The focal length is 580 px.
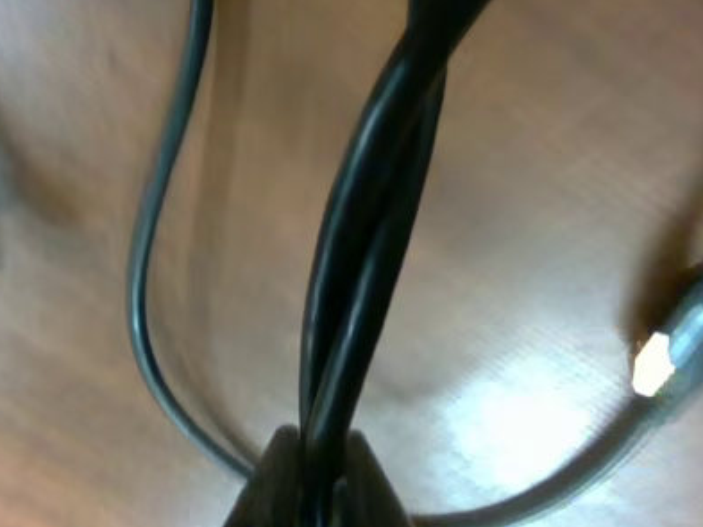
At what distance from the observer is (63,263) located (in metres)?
0.189

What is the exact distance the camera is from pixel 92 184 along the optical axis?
17.4 centimetres

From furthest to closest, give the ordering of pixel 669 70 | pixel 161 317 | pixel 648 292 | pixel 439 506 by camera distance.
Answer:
pixel 439 506 → pixel 161 317 → pixel 648 292 → pixel 669 70

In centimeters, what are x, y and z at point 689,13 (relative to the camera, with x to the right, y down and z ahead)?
(7.8, -5.8, 13.5)

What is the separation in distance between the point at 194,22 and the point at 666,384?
0.561ft

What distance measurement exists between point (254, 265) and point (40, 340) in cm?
9.0

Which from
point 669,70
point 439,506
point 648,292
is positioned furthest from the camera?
point 439,506

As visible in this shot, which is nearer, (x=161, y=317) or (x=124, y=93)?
(x=124, y=93)

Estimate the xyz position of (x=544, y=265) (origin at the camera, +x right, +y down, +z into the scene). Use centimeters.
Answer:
(5.5, 0.0, 16.7)

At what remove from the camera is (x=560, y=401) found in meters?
0.187

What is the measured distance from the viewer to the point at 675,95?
0.143m

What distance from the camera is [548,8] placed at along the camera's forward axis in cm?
13.8

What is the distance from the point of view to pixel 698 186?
152 millimetres

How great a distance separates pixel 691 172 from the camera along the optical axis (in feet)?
0.494

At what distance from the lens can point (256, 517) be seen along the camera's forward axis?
0.212 ft

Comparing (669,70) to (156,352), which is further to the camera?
(156,352)

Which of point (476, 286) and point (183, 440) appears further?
point (183, 440)

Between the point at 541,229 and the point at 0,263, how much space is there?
0.174 meters

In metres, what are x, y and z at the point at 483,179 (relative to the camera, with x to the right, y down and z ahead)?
(0.036, -0.023, 0.158)

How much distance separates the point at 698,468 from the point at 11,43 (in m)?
0.247

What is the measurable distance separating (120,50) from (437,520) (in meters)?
0.191

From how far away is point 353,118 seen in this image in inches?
6.12

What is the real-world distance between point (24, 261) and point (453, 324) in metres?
0.143
